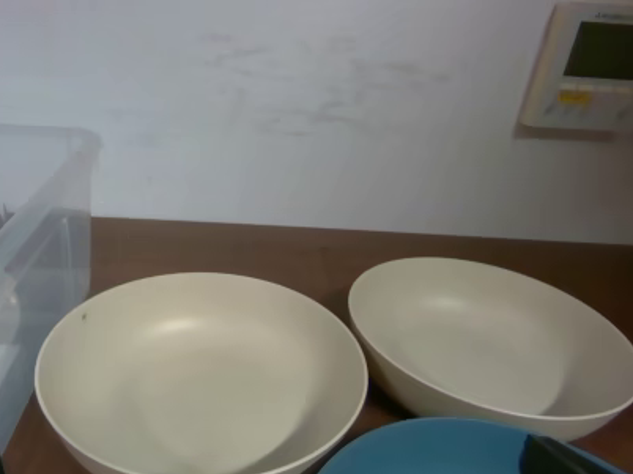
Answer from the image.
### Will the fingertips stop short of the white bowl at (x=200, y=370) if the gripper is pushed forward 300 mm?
No.

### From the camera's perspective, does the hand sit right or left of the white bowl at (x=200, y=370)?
Right.

